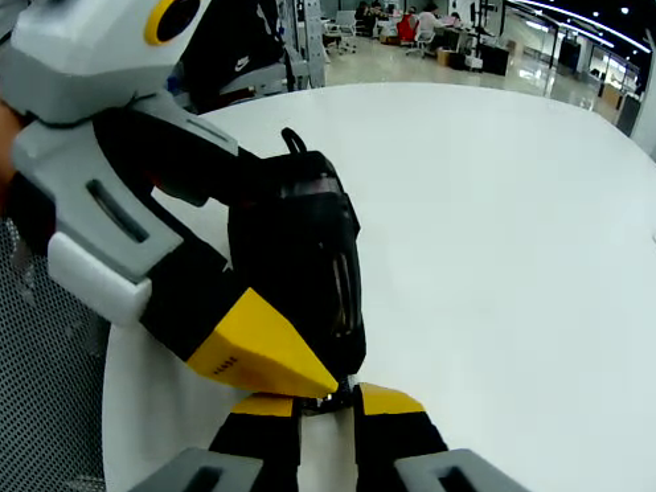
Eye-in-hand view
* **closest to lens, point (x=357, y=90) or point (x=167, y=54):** point (x=167, y=54)
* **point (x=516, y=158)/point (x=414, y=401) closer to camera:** point (x=414, y=401)
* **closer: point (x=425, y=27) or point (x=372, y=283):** point (x=372, y=283)
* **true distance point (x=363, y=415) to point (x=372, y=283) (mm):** 93
